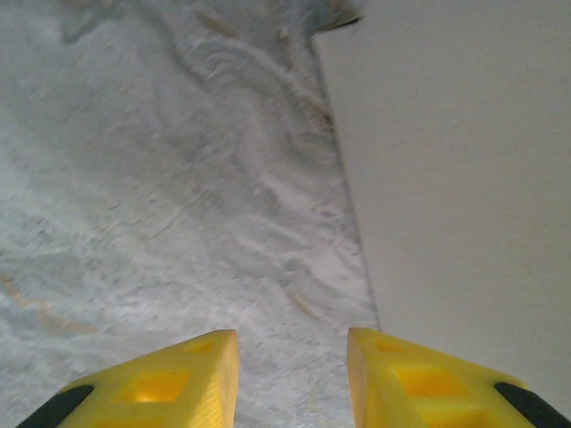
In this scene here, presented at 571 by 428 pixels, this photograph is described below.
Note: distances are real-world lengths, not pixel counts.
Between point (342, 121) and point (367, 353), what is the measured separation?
98 millimetres

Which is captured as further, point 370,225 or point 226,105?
point 370,225

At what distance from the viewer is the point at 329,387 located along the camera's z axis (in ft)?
0.608

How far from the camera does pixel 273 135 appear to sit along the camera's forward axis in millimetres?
133

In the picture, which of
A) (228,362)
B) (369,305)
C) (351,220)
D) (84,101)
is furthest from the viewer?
(369,305)

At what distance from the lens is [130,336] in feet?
0.417

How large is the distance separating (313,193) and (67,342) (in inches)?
4.01

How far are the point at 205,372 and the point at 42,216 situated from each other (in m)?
0.073

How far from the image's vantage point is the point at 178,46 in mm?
110

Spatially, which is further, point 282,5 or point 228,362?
point 282,5

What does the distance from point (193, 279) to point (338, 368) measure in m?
0.097

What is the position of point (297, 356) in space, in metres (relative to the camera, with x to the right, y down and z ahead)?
(0.006, 0.066, 0.169)

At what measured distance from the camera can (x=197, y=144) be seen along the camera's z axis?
0.397ft

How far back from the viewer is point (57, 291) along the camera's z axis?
11.2 centimetres

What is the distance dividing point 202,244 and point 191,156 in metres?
0.032

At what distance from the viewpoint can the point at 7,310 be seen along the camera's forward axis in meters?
0.107

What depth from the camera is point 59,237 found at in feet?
0.355

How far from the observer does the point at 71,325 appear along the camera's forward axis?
11.6 cm

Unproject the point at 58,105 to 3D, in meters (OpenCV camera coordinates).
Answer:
(-0.063, -0.030, 0.100)

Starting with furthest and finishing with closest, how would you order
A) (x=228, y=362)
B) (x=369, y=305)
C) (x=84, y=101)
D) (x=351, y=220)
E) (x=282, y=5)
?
(x=369, y=305) → (x=351, y=220) → (x=282, y=5) → (x=84, y=101) → (x=228, y=362)

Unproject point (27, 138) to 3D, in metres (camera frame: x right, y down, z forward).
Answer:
(-0.071, -0.021, 0.098)

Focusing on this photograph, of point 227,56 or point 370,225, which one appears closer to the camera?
point 227,56

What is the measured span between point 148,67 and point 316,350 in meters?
0.139
